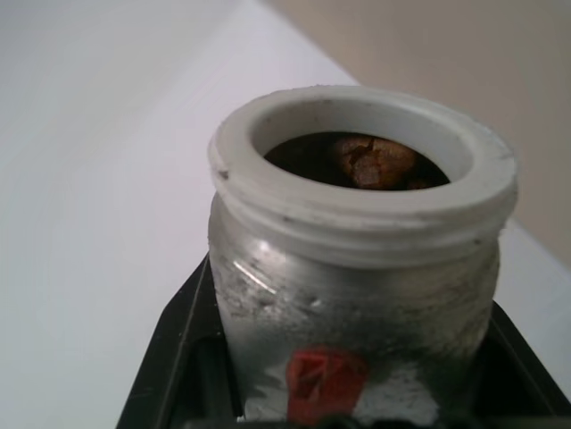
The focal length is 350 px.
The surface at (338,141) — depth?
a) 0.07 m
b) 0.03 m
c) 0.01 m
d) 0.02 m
a

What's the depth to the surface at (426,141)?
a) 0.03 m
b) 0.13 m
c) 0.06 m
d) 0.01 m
c

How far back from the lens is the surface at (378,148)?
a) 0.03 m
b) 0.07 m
b

